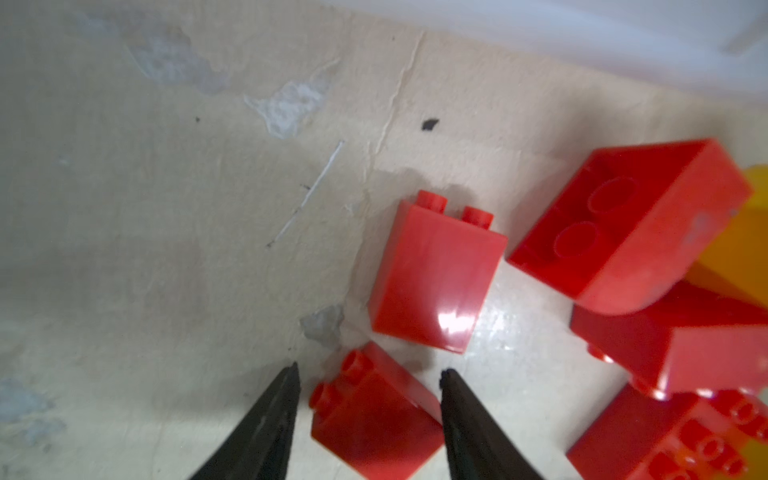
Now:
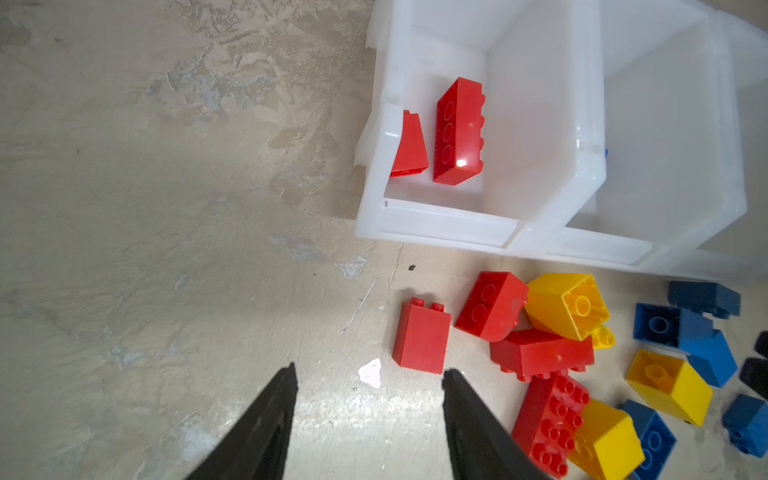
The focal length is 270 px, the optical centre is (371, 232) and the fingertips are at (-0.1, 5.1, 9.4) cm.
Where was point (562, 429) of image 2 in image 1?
[690, 471]
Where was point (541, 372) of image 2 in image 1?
[706, 387]
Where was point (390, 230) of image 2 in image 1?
out of view
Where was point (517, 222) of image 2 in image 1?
out of view
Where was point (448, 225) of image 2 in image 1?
out of view
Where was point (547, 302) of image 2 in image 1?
out of view
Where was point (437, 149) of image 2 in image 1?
out of view
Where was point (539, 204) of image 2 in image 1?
out of view
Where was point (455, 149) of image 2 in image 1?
out of view
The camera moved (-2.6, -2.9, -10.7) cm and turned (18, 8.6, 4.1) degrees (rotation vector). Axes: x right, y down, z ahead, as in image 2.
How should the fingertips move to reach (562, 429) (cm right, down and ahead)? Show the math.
Same point in image 1: (690, 471)
Lens distortion: small
Corrected for the turn = (690, 471) rotated by (-18, -8.6, -4.1) degrees = (720, 577)
Parallax in x = 720 - 562 = 158 px
Pixels from centre = 720 - 371 = 349 px
Depth = (focal length * move right - pixels from centre * move ahead) / parallax = (270 * (-2.6) - 349 * (-10.7)) / 158 = (-702 - (-3734.3)) / 158 = 3032.3 / 158 = 19.2 cm
Right of the camera: about 13.7 cm
Down from the camera: about 13.1 cm
From the fingertips = (right, down, depth) - fingertips = (13.7, 13.1, 19.2) - (-0.1, 5.1, 9.4) = (13.8, 8.0, 9.8) cm
Between the fingers? no
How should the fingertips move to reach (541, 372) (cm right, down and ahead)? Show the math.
Same point in image 1: (706, 387)
Lens distortion: small
Corrected for the turn = (706, 387) rotated by (-18, -8.6, -4.1) degrees = (691, 456)
Parallax in x = 691 - 541 = 150 px
Pixels from centre = 691 - 371 = 320 px
Depth = (focal length * move right - pixels from centre * move ahead) / parallax = (270 * (-2.6) - 320 * (-10.7)) / 150 = (-702 - (-3424)) / 150 = 2722 / 150 = 18.1 cm
Right of the camera: about 11.5 cm
Down from the camera: about 8.8 cm
From the fingertips = (right, down, depth) - fingertips = (11.5, 8.8, 18.1) - (-0.1, 5.1, 9.4) = (11.6, 3.7, 8.7) cm
Between the fingers? no
